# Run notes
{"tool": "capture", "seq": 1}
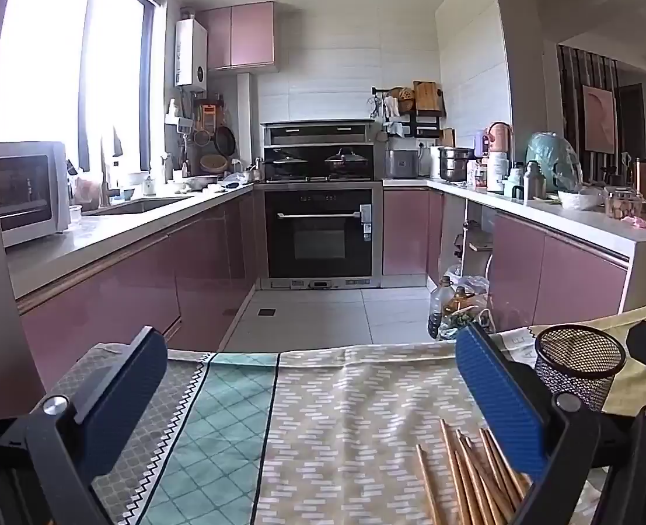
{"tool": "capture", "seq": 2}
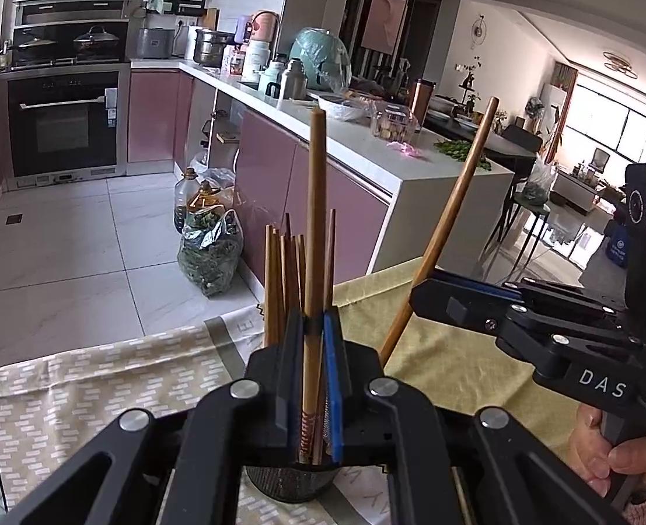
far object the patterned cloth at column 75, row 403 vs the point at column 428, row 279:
The patterned cloth at column 75, row 403
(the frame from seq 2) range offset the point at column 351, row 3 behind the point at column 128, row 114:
94 centimeters
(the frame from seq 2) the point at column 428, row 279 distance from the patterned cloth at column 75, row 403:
34 centimeters
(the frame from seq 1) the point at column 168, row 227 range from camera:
116 centimeters
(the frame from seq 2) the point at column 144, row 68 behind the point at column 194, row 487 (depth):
175 centimeters
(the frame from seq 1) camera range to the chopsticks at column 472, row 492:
23 centimeters
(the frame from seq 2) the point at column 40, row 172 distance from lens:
176 centimeters
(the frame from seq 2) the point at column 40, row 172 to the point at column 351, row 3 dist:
315 centimeters
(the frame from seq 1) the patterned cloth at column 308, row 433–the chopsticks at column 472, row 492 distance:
16 centimeters
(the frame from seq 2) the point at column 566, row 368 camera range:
11 centimeters
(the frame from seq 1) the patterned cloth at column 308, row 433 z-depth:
32 centimeters
